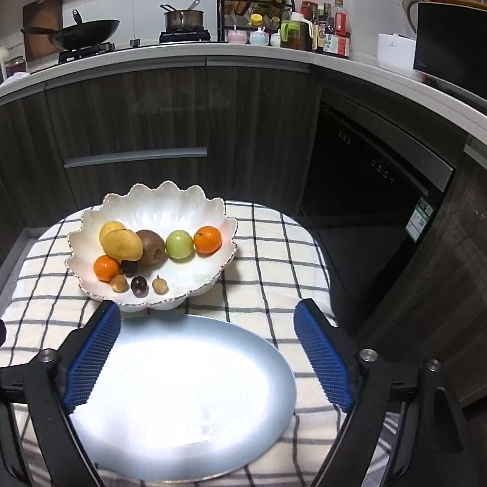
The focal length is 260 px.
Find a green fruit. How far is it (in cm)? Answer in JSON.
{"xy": [178, 243], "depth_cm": 42.5}
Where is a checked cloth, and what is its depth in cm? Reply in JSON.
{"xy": [278, 267], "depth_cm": 43.8}
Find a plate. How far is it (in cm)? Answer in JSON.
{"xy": [192, 397], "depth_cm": 27.4}
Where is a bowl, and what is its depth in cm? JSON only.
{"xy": [166, 209], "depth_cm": 51.9}
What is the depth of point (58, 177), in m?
0.967
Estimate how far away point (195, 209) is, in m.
0.502
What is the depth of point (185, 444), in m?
0.224
